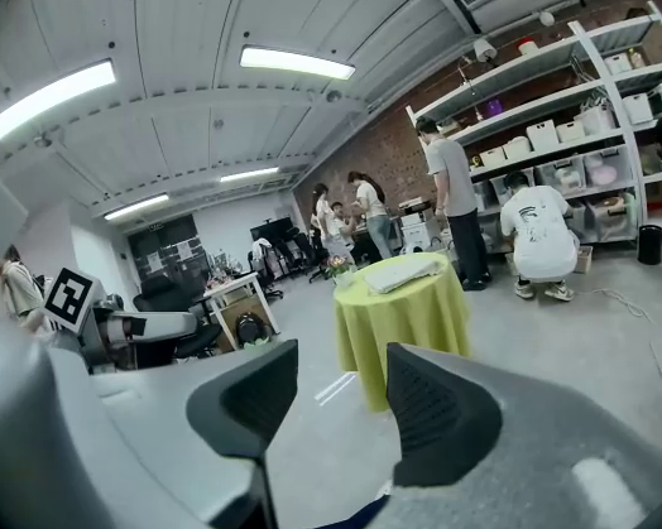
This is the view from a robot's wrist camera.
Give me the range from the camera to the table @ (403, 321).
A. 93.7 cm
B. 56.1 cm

B.

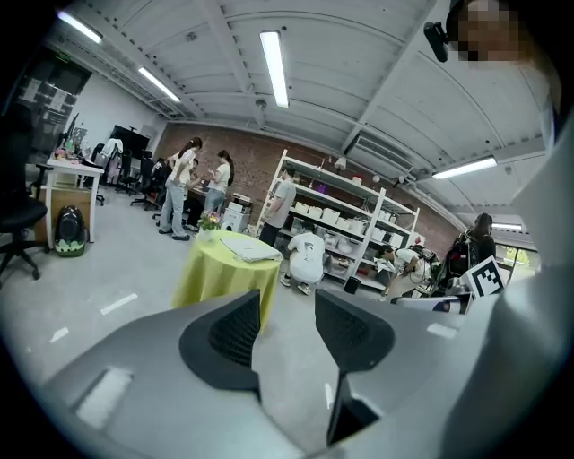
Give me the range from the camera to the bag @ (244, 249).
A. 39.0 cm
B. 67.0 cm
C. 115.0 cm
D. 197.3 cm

B.

